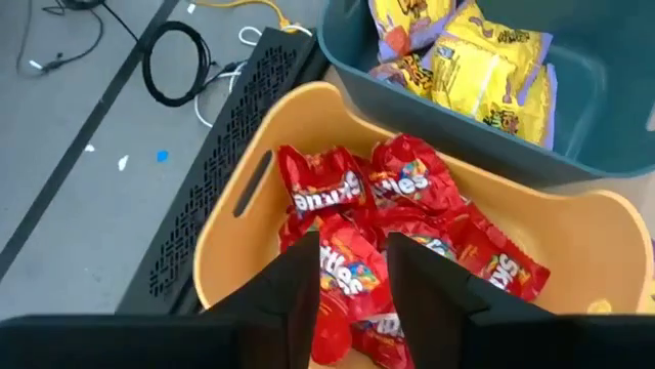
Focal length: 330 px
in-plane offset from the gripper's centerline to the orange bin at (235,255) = left: 2.7 in, then down: 2.1 in
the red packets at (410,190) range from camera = 8.3 in
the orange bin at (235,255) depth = 8.0 in
